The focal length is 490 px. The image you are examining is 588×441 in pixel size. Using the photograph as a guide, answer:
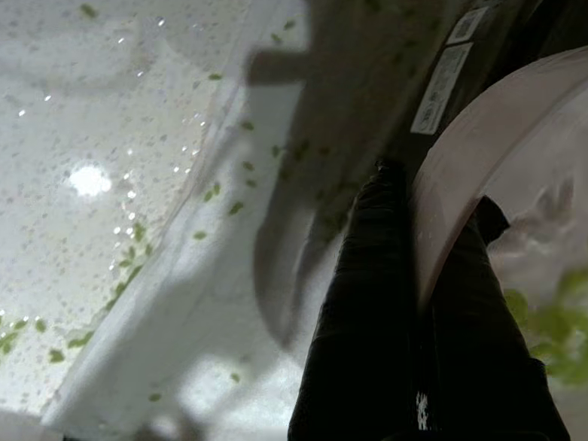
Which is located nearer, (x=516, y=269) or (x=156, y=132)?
(x=516, y=269)

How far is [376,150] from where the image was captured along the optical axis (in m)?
0.35

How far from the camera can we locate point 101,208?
32.8cm

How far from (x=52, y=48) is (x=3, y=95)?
0.04 metres

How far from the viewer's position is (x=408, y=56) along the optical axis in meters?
0.34

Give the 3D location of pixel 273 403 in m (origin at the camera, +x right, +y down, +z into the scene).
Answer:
(-0.015, 0.144, 0.392)

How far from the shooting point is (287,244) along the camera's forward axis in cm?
36.1

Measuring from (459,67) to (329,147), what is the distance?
0.15 metres

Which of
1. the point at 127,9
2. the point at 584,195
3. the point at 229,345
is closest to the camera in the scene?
the point at 584,195

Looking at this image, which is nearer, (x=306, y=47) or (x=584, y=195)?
(x=584, y=195)

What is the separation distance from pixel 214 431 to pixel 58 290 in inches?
6.11

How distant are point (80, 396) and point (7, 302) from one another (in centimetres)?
7.9

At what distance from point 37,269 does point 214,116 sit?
0.15 metres

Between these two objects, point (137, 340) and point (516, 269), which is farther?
point (137, 340)

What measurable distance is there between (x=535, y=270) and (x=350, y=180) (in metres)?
0.22

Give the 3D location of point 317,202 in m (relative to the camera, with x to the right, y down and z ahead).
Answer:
(0.018, -0.013, 0.357)

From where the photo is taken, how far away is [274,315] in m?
0.37

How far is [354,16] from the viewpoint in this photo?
329 mm

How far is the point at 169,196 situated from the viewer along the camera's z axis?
335 mm

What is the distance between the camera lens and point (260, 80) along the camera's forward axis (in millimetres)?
329

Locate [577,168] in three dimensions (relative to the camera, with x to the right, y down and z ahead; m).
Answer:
(0.085, -0.016, 0.138)

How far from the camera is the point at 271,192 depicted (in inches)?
13.71

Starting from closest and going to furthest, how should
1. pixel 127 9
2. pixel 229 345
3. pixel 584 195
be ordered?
pixel 584 195, pixel 127 9, pixel 229 345
